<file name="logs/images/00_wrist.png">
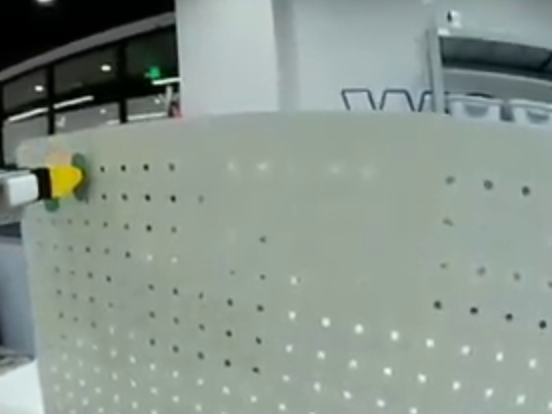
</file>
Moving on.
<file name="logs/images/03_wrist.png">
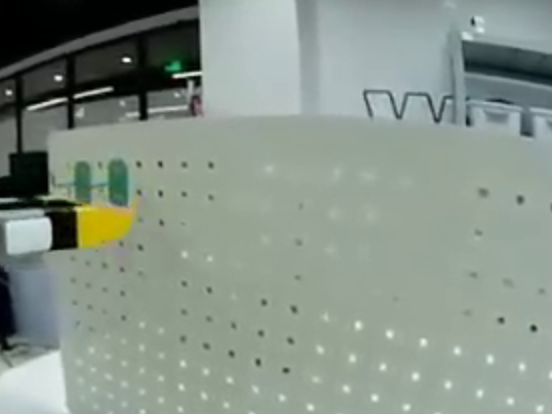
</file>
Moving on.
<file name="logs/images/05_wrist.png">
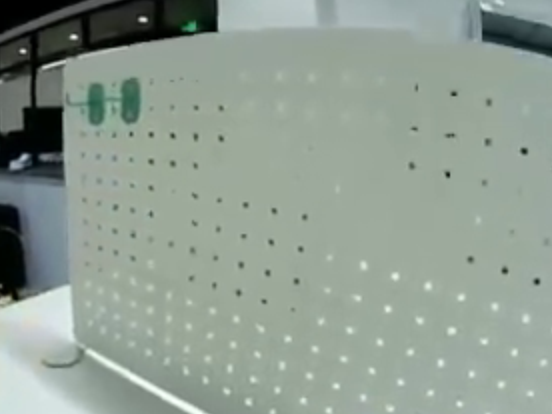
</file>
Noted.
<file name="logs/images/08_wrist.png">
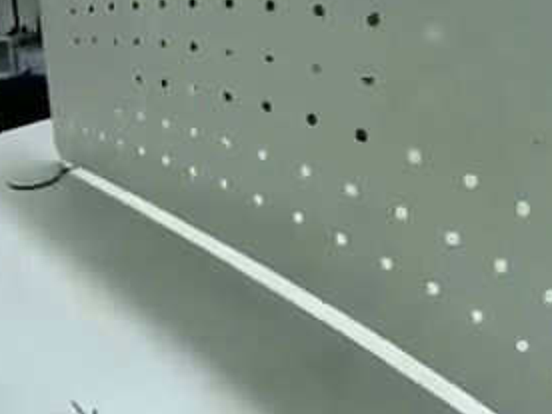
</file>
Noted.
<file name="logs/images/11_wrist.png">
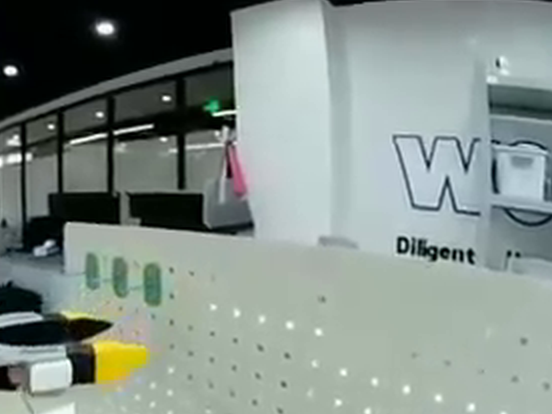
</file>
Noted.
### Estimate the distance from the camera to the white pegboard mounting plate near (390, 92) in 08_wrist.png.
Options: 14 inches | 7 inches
7 inches

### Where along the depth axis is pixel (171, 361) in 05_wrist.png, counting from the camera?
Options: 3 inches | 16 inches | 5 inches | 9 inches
16 inches

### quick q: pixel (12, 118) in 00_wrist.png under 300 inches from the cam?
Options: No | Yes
Yes

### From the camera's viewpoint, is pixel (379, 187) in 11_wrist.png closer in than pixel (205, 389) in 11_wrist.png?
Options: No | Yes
No

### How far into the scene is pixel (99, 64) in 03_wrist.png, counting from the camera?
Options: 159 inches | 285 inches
159 inches

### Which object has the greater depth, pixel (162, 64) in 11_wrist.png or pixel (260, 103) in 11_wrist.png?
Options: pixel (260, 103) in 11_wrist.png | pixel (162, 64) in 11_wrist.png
pixel (162, 64) in 11_wrist.png

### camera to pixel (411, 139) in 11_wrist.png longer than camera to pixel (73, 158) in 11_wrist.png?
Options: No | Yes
No

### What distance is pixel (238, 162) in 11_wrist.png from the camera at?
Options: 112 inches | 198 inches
112 inches

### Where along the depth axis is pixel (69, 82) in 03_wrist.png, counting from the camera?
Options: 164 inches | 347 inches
164 inches

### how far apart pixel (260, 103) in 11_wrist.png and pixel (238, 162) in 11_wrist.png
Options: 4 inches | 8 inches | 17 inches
17 inches

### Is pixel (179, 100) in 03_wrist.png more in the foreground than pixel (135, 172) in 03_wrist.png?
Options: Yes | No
No

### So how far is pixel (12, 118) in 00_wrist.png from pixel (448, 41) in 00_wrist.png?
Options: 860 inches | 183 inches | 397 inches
183 inches

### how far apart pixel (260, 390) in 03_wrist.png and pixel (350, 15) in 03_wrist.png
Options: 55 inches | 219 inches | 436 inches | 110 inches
110 inches

